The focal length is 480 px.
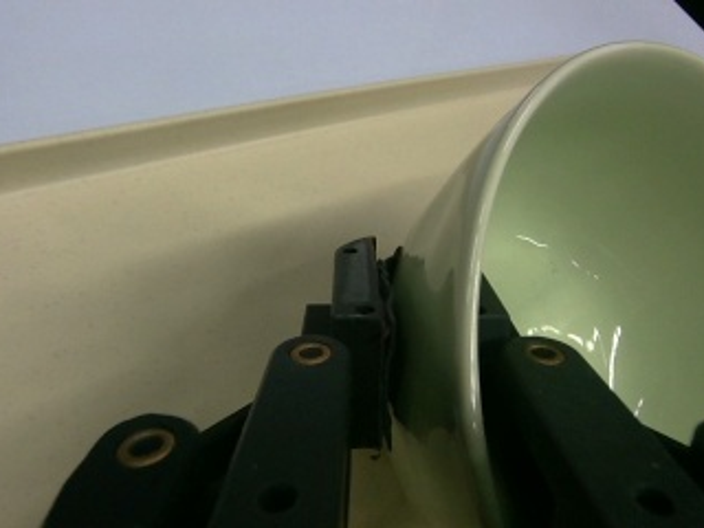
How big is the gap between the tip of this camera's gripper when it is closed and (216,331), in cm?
5.6

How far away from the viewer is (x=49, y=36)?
0.554 feet

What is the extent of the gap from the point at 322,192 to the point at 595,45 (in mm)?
264

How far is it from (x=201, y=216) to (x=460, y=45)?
0.612 feet

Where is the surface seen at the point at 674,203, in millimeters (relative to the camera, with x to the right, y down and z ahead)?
(110, -21, 161)

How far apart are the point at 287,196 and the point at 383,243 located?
38 millimetres

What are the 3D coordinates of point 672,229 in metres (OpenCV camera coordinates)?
(0.111, -0.012, 0.164)

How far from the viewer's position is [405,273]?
96mm

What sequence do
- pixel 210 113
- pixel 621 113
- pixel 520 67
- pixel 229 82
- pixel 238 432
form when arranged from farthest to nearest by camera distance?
pixel 520 67 > pixel 229 82 > pixel 210 113 > pixel 621 113 > pixel 238 432

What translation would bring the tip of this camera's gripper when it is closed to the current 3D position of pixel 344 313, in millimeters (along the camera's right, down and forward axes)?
(-11, 1, -31)

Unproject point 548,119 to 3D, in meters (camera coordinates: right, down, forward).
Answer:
(0.056, -0.041, 0.135)

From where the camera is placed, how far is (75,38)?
0.173 metres

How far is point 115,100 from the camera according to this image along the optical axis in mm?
166

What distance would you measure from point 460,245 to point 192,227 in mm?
101

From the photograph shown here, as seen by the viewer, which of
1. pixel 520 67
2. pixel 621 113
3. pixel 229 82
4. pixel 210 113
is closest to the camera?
pixel 621 113

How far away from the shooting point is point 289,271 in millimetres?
155

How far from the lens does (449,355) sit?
74mm

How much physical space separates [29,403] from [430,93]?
19.2 centimetres

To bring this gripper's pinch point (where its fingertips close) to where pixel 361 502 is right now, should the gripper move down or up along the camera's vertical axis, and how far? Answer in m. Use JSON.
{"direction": "down", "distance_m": 0.058}

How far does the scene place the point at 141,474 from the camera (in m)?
0.055

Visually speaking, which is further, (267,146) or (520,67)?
(520,67)

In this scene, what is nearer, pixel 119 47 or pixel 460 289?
pixel 460 289

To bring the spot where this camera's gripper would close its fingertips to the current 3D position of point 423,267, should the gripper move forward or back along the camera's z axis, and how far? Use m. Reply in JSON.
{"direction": "back", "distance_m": 0.026}

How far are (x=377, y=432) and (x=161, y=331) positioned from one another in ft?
0.250

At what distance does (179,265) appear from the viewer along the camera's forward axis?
0.143 metres

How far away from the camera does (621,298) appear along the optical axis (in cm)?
17.6

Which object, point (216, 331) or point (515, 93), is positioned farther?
point (515, 93)
